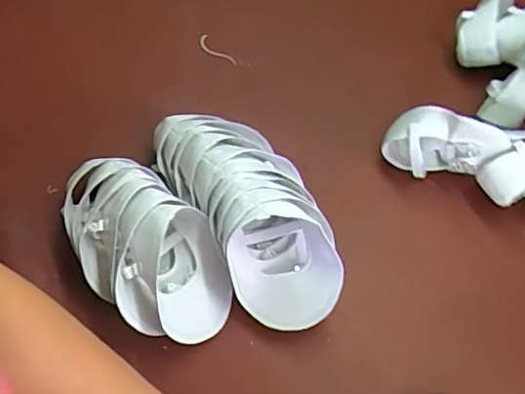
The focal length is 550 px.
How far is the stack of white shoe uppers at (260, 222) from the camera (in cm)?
66.9
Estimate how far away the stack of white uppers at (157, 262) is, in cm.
63.6
